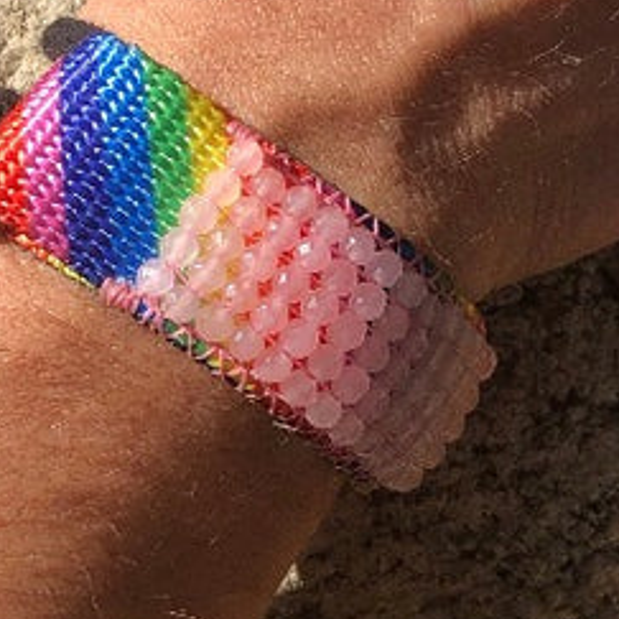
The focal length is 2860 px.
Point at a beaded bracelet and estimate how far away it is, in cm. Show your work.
Pixel: (235, 258)
Edges: (16, 105), (464, 416)
Size in pixels = √((464 - 16)² + (416 - 105)²) = 545 px
Physical size ≈ 6.6 cm
Distance from the camera = focal length × physical size / size in pixels = 2860 × 6.6 / 545 = 34.6 cm
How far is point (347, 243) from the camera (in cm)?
34.6
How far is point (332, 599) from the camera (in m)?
0.402
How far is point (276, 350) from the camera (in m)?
0.344
